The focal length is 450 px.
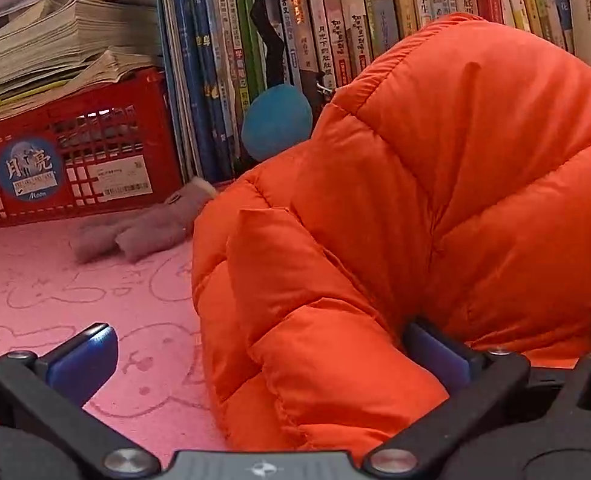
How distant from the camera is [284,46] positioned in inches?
16.49

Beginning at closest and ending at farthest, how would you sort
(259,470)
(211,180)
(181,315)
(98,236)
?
(259,470) < (181,315) < (98,236) < (211,180)

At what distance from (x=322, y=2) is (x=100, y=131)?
26.9 cm

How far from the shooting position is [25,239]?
1.411ft

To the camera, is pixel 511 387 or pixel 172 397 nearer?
pixel 511 387

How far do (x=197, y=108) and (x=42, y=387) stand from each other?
403 mm

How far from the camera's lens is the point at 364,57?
0.447 meters

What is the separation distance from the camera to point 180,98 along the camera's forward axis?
1.427ft

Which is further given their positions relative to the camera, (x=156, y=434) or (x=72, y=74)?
(x=72, y=74)

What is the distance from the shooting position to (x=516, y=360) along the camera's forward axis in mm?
92

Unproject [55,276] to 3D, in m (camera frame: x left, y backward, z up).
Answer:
(0.198, -0.339, -0.032)

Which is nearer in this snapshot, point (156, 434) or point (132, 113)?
point (156, 434)

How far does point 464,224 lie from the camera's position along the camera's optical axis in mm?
144

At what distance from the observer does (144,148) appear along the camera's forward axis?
1.451 ft

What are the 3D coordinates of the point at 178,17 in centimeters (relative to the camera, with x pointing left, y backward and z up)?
(11.4, -40.2, 22.2)

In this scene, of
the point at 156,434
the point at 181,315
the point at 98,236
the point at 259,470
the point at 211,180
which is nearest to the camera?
the point at 259,470

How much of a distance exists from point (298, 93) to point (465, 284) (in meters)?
0.323

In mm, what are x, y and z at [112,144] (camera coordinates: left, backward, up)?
(194, -446, 100)

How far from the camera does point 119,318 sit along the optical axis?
0.274m

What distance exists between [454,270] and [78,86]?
1.109ft

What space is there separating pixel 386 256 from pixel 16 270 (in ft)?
1.175

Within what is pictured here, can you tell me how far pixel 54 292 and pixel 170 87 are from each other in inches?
9.08

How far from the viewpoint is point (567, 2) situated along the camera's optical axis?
0.423 meters
